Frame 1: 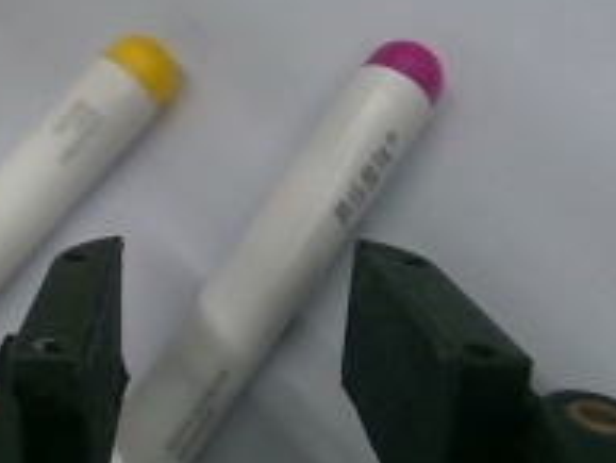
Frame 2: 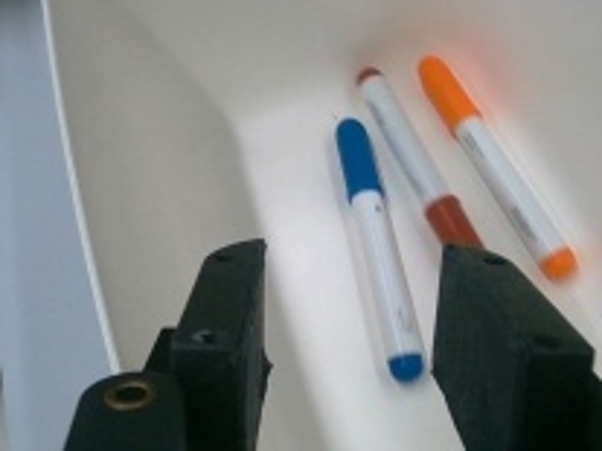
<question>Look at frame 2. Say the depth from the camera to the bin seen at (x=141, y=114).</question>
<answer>10.3 inches</answer>
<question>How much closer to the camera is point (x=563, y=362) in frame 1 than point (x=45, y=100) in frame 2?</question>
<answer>9.7 inches</answer>
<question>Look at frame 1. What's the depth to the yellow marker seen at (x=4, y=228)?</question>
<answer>4.4 inches</answer>
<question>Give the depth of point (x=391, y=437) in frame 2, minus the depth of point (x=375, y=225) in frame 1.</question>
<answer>5.1 inches</answer>
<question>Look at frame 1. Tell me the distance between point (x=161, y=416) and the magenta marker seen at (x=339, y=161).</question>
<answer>2.1 inches</answer>
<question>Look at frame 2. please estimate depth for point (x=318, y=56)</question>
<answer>12.8 inches</answer>
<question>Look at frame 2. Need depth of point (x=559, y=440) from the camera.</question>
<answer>3.0 inches</answer>
